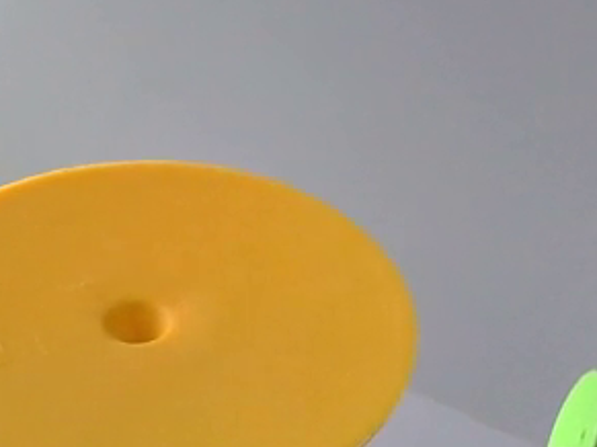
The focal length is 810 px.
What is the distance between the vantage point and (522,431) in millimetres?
1060

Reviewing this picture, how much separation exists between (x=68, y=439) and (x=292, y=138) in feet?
2.547

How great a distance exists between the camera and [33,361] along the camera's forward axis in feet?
0.304

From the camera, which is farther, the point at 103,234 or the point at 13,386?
the point at 103,234

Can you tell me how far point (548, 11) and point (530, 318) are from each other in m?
0.365

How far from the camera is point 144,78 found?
872mm

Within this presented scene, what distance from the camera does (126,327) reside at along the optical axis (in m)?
0.105

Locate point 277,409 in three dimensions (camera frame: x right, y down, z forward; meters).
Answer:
(-0.002, 0.021, 0.091)

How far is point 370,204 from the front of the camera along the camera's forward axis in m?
0.875

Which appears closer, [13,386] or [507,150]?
[13,386]

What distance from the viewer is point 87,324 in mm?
100

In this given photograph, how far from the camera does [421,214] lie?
85.8cm

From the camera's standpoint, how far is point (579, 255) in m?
0.820

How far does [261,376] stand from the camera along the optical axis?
9.5 cm

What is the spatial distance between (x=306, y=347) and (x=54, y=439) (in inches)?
1.31

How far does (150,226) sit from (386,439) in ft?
3.172

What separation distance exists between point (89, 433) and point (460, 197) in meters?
0.761

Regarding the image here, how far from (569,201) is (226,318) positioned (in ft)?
2.372

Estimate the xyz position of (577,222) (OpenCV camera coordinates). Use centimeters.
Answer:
(25.5, 0.2, 79.3)

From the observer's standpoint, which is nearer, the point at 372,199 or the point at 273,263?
the point at 273,263

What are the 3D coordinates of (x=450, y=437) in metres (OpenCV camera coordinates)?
(0.196, 0.280, 1.056)

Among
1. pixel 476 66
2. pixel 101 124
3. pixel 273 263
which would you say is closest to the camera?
pixel 273 263

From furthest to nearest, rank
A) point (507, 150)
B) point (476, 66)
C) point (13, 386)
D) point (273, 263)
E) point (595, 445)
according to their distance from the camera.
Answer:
point (507, 150), point (476, 66), point (595, 445), point (273, 263), point (13, 386)
